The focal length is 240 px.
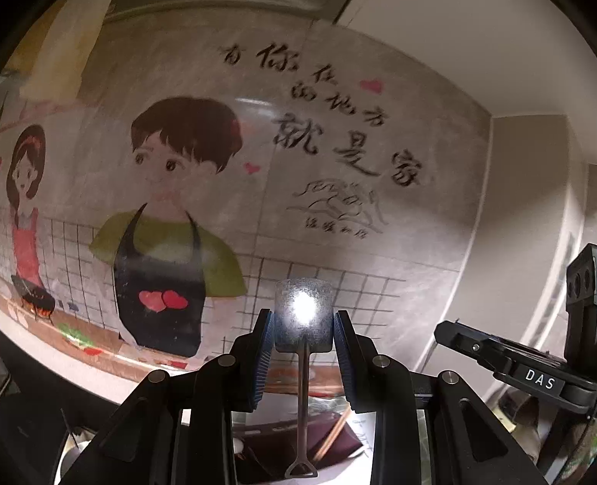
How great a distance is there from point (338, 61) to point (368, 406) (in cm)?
37.3

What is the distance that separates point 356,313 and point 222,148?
0.324 m

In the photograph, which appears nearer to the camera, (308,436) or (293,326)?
(293,326)

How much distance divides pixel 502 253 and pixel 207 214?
484 mm

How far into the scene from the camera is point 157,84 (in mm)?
229

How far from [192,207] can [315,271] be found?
0.194m

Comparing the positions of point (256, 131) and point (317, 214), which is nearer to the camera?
point (256, 131)

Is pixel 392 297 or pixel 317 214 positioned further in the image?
pixel 392 297

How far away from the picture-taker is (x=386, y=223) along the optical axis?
338mm

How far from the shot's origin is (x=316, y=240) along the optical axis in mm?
327

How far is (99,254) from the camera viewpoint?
27.6 cm

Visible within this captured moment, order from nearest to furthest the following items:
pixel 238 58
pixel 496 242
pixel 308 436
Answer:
1. pixel 238 58
2. pixel 308 436
3. pixel 496 242

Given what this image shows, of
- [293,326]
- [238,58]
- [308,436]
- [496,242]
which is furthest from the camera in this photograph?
[496,242]

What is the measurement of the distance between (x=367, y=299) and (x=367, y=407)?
0.323 m

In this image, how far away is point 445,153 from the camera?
0.322 metres

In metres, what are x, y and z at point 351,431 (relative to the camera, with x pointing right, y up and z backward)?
(0.080, -0.284, -0.265)

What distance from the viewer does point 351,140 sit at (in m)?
0.297

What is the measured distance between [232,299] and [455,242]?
40.2 cm

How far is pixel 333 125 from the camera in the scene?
0.288 metres

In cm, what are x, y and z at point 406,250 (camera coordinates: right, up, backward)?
(17.7, -1.2, -35.7)

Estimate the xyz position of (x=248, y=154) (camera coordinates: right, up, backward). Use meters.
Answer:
(-0.064, 0.113, -0.282)

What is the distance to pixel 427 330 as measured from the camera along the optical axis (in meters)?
0.420

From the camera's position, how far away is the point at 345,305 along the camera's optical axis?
1.197 feet
